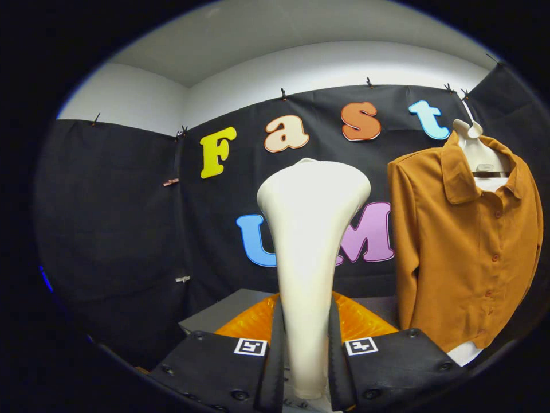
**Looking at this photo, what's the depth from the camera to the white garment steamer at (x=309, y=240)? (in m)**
About 0.118 metres.

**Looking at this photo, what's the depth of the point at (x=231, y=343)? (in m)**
About 0.063 metres.

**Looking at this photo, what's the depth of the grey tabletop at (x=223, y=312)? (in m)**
About 0.465 metres.

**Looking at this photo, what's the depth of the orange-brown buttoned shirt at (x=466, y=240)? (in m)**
About 0.191 metres.

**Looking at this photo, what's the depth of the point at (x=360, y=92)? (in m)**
About 0.760 metres.

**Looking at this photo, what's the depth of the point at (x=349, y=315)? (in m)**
About 0.090 metres.

